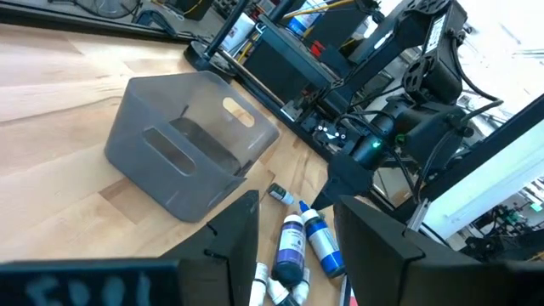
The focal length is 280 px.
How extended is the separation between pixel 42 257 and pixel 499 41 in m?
4.453

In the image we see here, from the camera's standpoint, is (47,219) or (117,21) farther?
(117,21)

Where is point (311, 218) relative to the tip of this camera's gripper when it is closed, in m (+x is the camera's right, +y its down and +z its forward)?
(0.044, 0.073, 0.294)

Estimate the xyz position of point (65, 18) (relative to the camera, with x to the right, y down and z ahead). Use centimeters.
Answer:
(-26.4, -17.4, 34.4)

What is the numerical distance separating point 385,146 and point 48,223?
1.211 ft

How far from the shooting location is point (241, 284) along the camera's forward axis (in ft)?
0.241

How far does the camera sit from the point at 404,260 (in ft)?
0.199

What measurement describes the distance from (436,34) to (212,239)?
1.591 feet

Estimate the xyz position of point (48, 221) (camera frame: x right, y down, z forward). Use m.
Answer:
(-0.155, 0.045, 0.187)

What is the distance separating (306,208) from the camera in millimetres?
430

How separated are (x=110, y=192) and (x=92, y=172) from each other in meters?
0.025

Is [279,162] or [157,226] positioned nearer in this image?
[157,226]

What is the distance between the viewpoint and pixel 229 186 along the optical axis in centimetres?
24.0

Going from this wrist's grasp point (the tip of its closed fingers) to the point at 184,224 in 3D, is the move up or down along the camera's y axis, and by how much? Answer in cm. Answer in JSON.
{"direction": "down", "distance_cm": 4.7}

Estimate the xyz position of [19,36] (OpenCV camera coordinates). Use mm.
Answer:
(-271, -127, 291)

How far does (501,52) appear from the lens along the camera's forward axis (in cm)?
327.7

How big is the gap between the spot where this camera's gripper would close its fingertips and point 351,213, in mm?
26

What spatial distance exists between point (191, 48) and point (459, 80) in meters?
0.484

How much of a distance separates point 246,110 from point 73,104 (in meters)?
0.205

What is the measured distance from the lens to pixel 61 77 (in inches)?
11.38

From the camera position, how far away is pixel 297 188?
1.591 feet

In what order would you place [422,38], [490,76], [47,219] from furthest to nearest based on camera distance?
[490,76] > [422,38] > [47,219]

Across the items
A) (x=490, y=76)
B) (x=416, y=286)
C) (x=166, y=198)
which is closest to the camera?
(x=416, y=286)

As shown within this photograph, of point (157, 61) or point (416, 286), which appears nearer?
point (416, 286)

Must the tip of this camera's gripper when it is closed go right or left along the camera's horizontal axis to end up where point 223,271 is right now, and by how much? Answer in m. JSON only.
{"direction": "left", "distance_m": 0.020}

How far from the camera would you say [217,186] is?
0.780ft

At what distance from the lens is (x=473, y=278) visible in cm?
4.3
